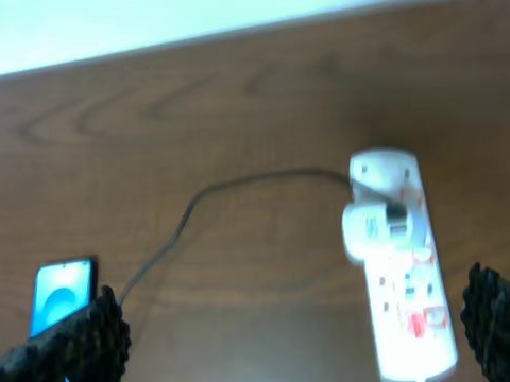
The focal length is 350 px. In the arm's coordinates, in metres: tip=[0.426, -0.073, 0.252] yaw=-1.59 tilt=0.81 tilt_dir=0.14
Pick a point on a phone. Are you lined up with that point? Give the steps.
Phone: at (65, 293)
Where the gripper would land if it went straight down: (327, 319)
Gap right in the image ≈ -0.292 m
Gap up in the image ≈ 0.023 m
Image right, in the arm's axes = (cos(yaw), sin(yaw)) = (cos(-1.59), sin(-1.59)) = (-0.019, -1.000)
Image up, in the arm's axes = (-sin(yaw), cos(yaw)) = (1.000, -0.019)
Move = gap right × image right + gap up × image up = -0.292 × (-0.019, -1.000) + 0.023 × (1.000, -0.019) = (0.029, 0.292) m
Target = tip + move = (0.426, -0.073) + (0.029, 0.292) = (0.455, 0.219) m
Distance to move = √(0.029² + 0.292²) = 0.293 m
Lined up (within 0.02 m)? 0.293 ≥ 0.02, so no
